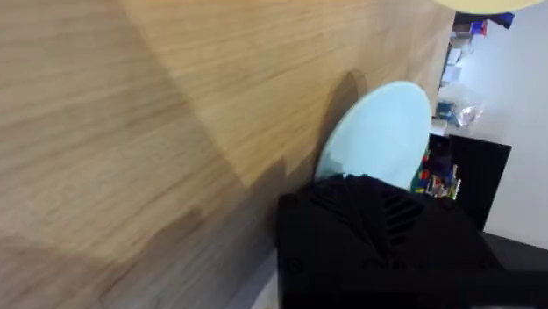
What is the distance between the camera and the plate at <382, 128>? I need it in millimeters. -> 200 millimetres
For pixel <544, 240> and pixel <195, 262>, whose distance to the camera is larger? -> pixel <544, 240>
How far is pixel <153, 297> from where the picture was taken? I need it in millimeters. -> 99 millimetres
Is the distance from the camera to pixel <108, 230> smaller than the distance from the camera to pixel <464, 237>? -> yes
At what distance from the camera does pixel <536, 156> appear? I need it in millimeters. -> 2035 millimetres
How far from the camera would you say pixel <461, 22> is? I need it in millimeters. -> 1555 millimetres
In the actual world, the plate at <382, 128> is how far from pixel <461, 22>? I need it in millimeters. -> 1709 millimetres
